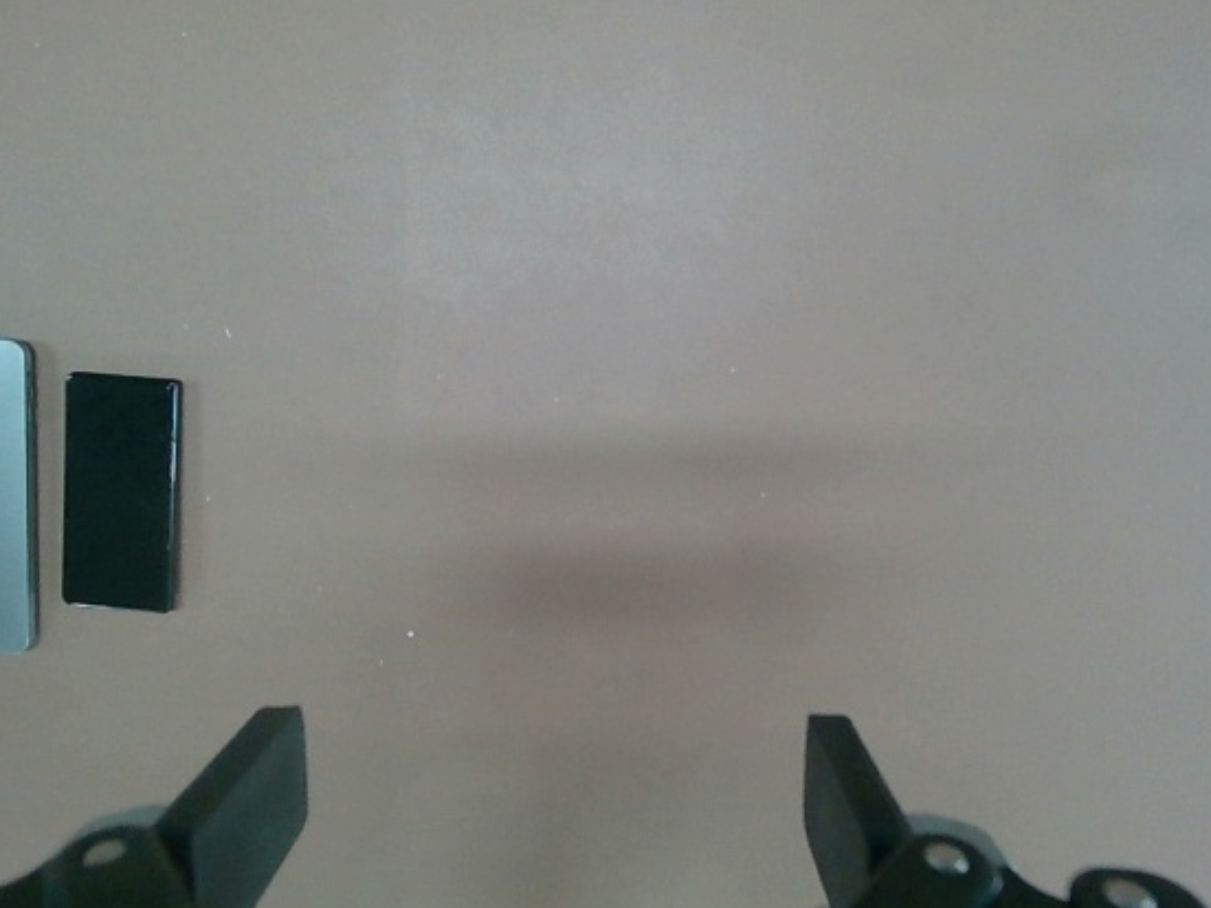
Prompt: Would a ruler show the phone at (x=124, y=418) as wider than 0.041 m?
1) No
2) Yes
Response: 2) Yes

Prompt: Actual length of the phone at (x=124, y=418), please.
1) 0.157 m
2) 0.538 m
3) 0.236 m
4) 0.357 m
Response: 1) 0.157 m

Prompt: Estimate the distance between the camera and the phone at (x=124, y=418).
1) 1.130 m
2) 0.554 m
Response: 2) 0.554 m

